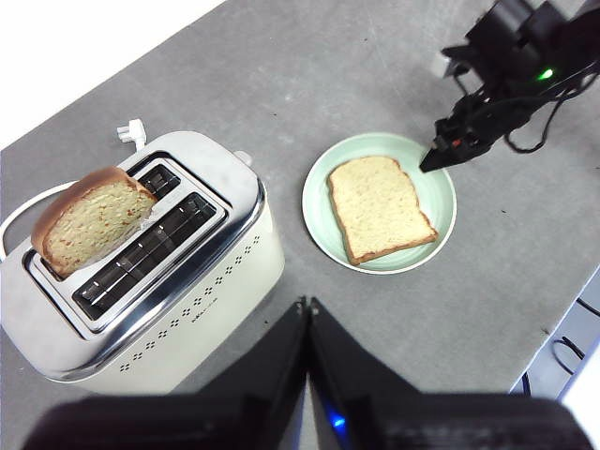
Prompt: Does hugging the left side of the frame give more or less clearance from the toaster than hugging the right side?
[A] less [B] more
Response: A

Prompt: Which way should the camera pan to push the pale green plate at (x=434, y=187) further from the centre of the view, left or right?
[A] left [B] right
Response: A

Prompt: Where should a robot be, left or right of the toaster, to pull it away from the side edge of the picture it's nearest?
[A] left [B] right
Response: B

